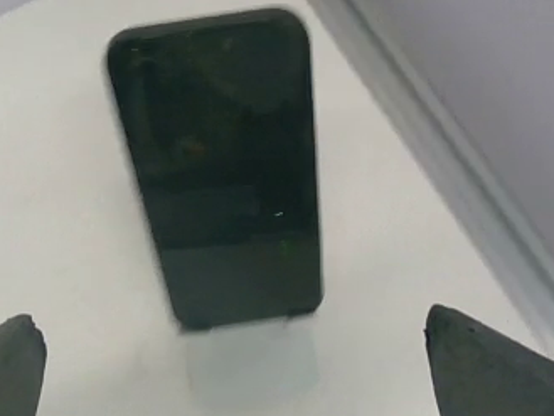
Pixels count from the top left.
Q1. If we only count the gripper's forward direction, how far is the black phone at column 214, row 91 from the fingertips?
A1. about 10.9cm

